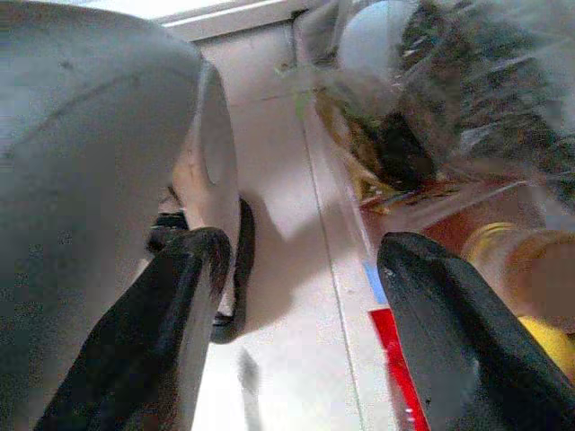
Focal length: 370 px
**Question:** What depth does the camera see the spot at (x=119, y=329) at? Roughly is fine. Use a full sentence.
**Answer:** The camera depth at the spot at (x=119, y=329) is 6 cm.

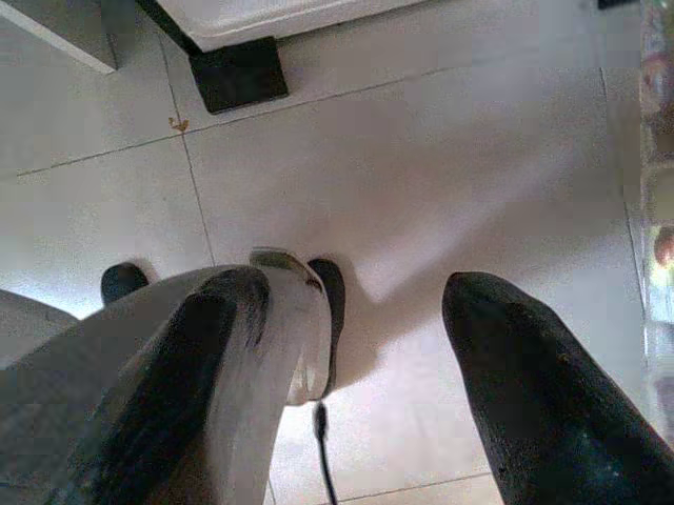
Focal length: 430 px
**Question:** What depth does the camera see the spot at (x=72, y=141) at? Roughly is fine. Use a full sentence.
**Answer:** The camera depth at the spot at (x=72, y=141) is 62 cm.

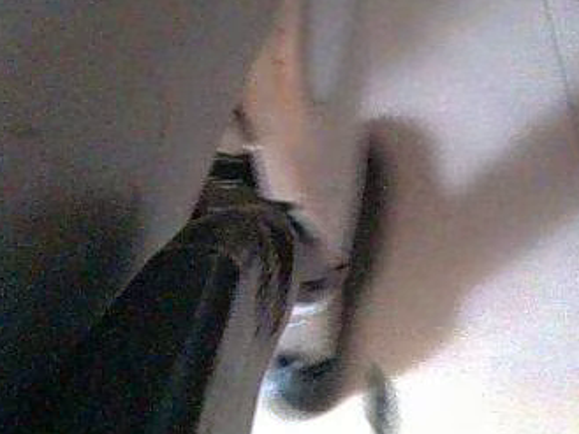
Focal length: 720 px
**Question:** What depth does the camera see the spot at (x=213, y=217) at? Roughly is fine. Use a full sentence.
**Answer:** The camera depth at the spot at (x=213, y=217) is 9 cm.

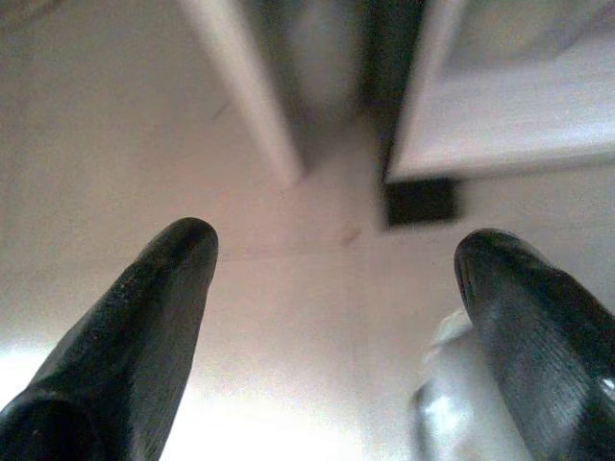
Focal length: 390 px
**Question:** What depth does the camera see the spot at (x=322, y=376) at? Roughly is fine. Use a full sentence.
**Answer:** The camera depth at the spot at (x=322, y=376) is 56 cm.

